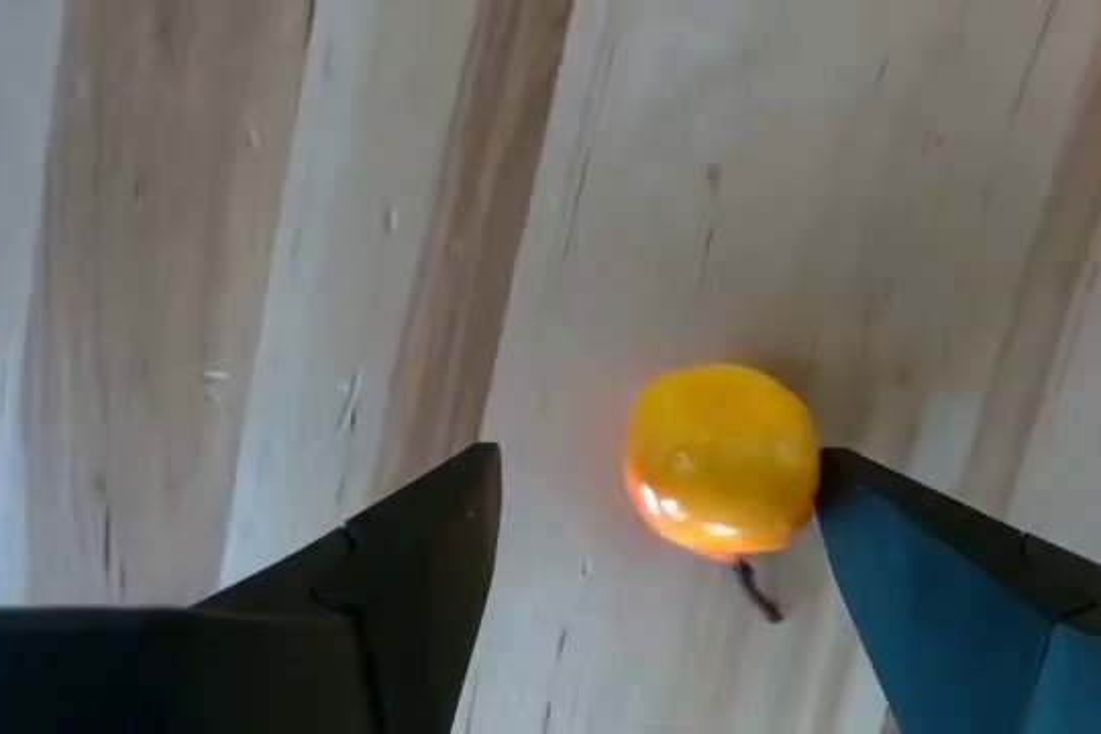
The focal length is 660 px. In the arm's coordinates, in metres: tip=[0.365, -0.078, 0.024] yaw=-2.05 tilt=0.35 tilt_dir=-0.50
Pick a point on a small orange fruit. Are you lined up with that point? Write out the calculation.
Small orange fruit: pixel (720, 459)
Where the gripper would land: (660, 486)
Offset right in the image ≈ 0.008 m
Offset up in the image ≈ 0.005 m
Image right, in the arm's axes = (cos(yaw), sin(yaw)) = (cos(-2.05), sin(-2.05)) = (-0.461, -0.887)
Image up, in the arm's axes = (-sin(yaw), cos(yaw)) = (0.887, -0.461)
Move = offset right * image right + offset up * image up = 0.008 * (-0.461, -0.887) + 0.005 * (0.887, -0.461) = (0.001, -0.009) m
New position = tip + move = (0.365, -0.078) + (0.001, -0.009) = (0.366, -0.087) m
Distance to move = sqrt(0.001^2 + (-0.009)^2) = 0.009 m
Lined up (within 0.02 m)? 0.009 < 0.02, so yes
